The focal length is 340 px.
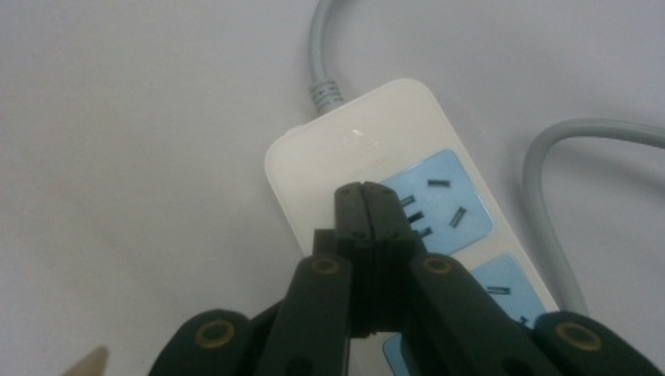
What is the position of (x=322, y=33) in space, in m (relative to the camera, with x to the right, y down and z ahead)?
(-0.004, -0.071, 0.156)

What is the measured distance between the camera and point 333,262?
7.3cm

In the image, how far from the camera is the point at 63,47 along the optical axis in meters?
0.172

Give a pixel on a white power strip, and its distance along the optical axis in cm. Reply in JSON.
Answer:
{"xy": [353, 149], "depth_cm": 12.8}

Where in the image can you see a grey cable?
(320,47)

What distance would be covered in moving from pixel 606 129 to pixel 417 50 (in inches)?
3.27

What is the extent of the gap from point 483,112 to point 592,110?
0.158ft

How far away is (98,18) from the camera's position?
17.3 centimetres

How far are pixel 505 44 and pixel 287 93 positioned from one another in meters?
0.105

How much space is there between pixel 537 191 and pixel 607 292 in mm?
54

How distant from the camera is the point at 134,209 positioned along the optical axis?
6.29 inches

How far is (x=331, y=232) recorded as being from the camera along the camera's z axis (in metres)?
0.090

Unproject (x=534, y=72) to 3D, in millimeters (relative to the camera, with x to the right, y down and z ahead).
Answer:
(94, -53, 157)

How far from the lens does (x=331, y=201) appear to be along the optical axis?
12.5 cm

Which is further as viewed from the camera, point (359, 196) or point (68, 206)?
point (68, 206)

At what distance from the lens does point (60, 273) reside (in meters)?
0.158

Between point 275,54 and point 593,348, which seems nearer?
point 593,348

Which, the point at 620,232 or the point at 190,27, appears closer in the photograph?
the point at 620,232

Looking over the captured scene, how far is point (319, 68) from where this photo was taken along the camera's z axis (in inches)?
5.87
